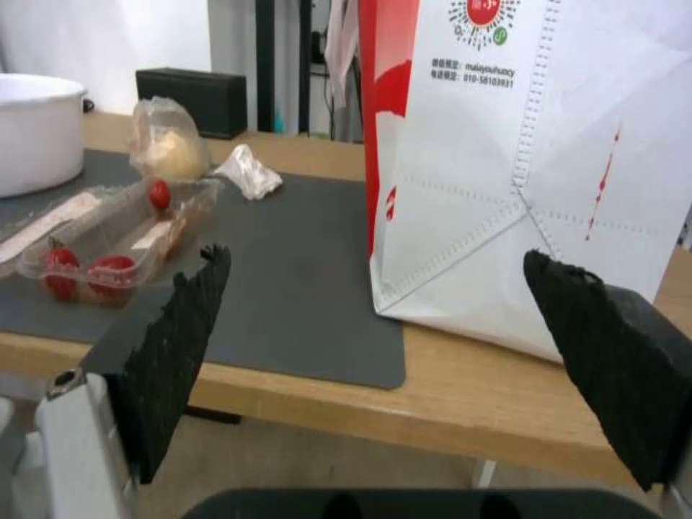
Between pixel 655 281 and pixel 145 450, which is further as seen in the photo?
pixel 655 281

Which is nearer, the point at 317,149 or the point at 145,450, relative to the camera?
the point at 145,450

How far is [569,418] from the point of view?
26.0cm

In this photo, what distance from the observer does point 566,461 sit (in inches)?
9.92

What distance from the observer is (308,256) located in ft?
1.315

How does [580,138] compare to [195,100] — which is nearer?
[580,138]

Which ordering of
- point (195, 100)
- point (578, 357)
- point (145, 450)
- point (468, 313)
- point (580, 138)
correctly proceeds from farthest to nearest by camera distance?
point (195, 100) > point (468, 313) > point (580, 138) > point (578, 357) > point (145, 450)

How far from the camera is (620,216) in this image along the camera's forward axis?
0.800 ft

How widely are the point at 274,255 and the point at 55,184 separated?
33.6 centimetres

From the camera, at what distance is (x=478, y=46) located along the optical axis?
0.809ft

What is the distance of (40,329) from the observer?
0.275 meters

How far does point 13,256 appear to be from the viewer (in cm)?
32.8

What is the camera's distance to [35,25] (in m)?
0.877

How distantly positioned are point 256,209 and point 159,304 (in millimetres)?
415

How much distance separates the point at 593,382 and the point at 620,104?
7.95 inches

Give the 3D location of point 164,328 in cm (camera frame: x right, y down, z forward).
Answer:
(-4.3, 1.3, 8.2)

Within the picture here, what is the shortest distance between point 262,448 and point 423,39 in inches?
44.57

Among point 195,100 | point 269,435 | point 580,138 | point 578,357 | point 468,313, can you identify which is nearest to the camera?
point 578,357

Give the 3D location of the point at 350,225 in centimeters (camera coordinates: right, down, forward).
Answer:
(0.5, -3.1, 47.5)

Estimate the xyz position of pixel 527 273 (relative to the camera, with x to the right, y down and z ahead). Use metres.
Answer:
(0.061, 0.004, 0.118)

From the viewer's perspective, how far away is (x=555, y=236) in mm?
259

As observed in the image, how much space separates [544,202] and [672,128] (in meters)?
0.078

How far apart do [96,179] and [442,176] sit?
1.656 feet
